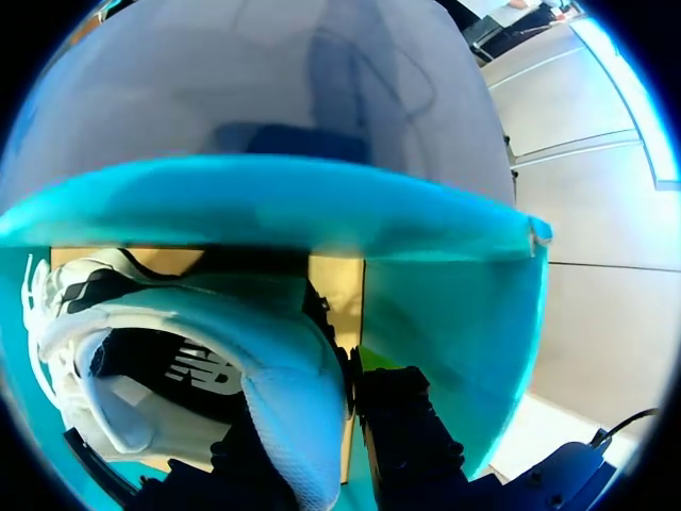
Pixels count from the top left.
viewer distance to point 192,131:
13.7 cm
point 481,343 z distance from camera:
6.2 cm
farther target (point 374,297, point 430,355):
Point 374,297
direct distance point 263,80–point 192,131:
8.0 cm
